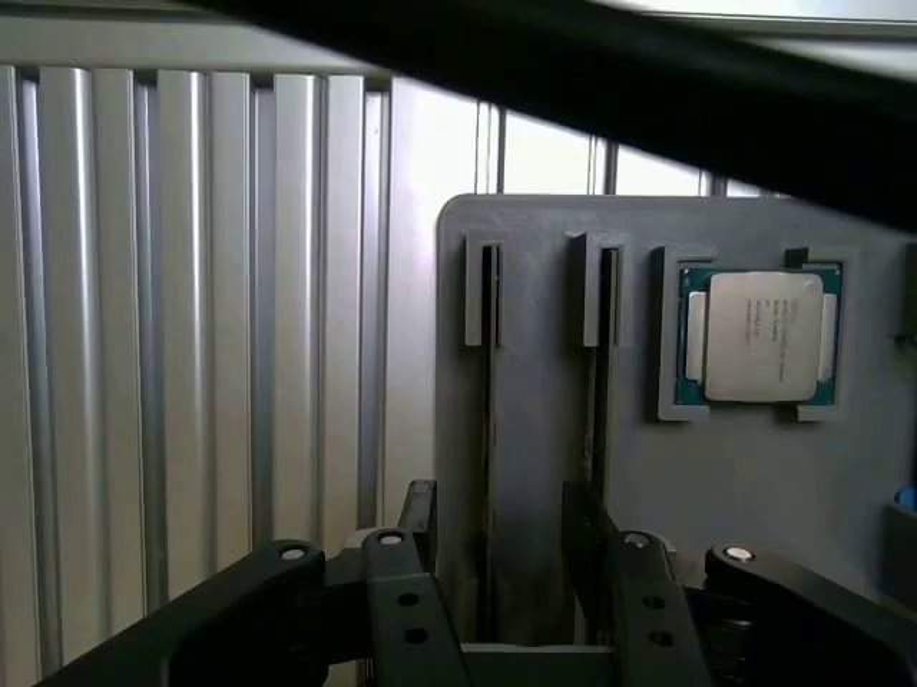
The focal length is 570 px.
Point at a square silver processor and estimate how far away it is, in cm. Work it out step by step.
Position in the image: (762, 314)
Endpoints: (760, 401), (766, 272)
Size in the image = √((766 − 760)² + (401 − 272)²) = 129 px
Actual size ≈ 4.2 cm
Depth = focal length × actual size ÷ size in the image = 570 × 4.2 ÷ 129 = 18.6 cm
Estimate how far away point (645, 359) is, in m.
0.196
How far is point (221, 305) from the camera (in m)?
0.203
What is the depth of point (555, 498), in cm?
20.0
